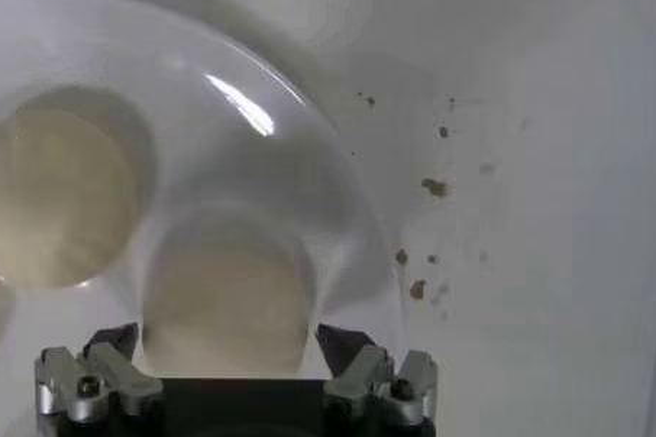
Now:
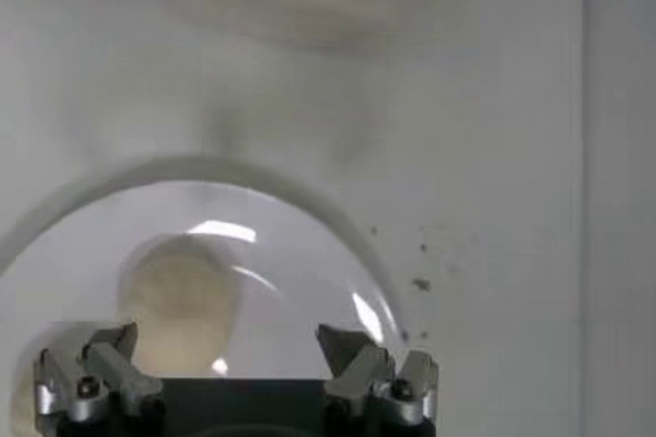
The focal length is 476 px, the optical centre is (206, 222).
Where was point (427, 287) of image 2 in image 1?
[443, 191]
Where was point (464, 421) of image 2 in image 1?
[480, 383]
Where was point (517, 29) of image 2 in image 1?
out of view
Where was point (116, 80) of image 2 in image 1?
out of view
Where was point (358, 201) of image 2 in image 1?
[349, 56]
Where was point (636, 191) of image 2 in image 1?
out of view
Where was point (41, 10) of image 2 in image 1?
out of view
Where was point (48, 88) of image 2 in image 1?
out of view
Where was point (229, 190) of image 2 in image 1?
[134, 14]
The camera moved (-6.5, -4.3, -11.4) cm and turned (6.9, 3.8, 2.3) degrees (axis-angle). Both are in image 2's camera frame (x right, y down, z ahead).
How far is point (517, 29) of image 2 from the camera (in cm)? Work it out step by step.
Match in image 1: out of view, so can't triangulate
Estimated depth ~ 40.9 cm
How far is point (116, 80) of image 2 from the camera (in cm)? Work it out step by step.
Match in image 1: out of view, so can't triangulate
Estimated depth ~ 34.8 cm
